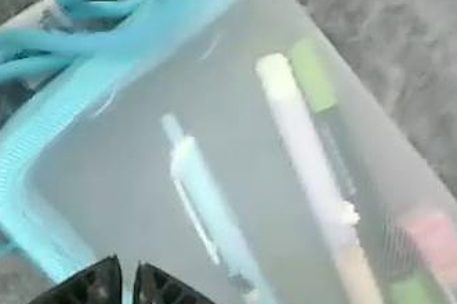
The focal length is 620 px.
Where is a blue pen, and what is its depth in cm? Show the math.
Pixel: (211, 216)
Opposite edges: (215, 263), (248, 245)
Apparent span = √((248 − 215)² + (263 − 245)²) = 38 px
Real span ≈ 1.4 cm
Depth = focal length × real span ÷ apparent span = 620 × 1.4 ÷ 38 = 22.8 cm
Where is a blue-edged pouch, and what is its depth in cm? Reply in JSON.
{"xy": [199, 138], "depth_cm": 22.4}
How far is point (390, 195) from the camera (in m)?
0.248
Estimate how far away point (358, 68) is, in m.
0.242
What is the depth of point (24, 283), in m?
0.232
